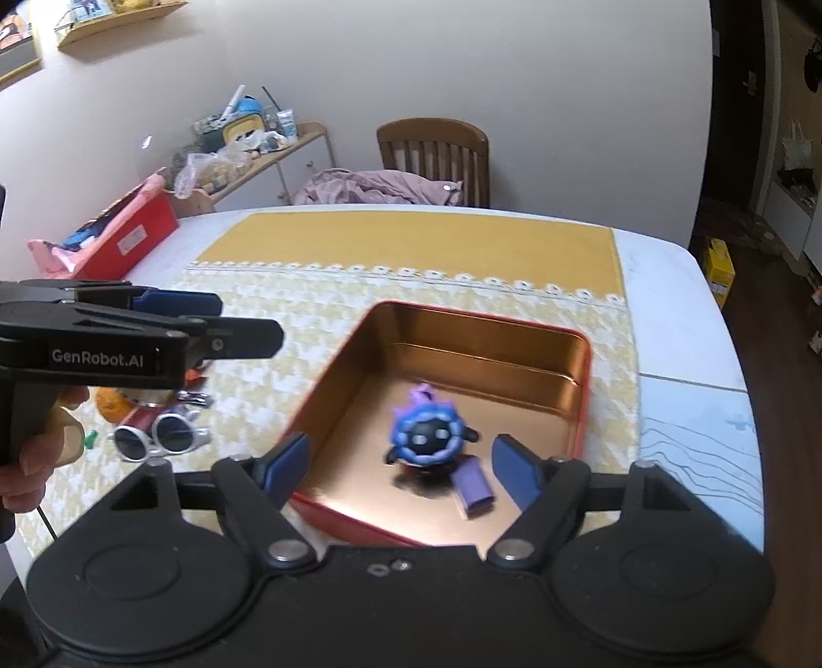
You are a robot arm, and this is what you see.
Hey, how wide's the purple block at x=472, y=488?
Approximately 2.2 centimetres.
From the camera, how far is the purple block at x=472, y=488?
Somewhere near 23.6 centimetres.
